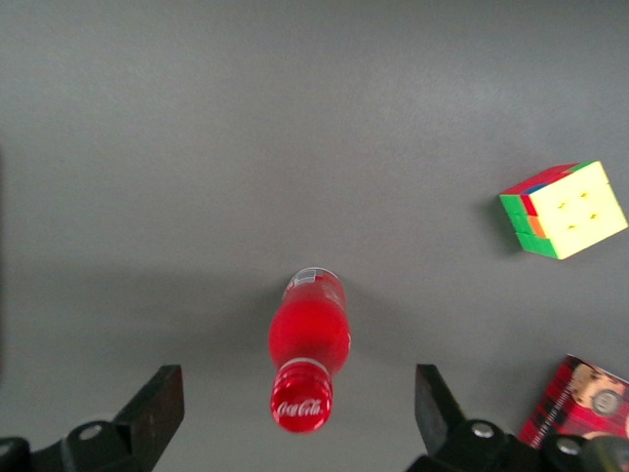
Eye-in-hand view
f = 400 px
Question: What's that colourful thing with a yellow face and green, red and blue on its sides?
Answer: It's a Rubik's-style puzzle cube.

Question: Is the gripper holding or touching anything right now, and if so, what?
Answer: The gripper doesn't appear to be holding anything, as its black fingers are open with nothing gripped between them.

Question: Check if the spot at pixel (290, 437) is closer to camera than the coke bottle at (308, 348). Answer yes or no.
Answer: No.

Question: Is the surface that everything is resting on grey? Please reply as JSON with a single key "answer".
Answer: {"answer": "yes"}

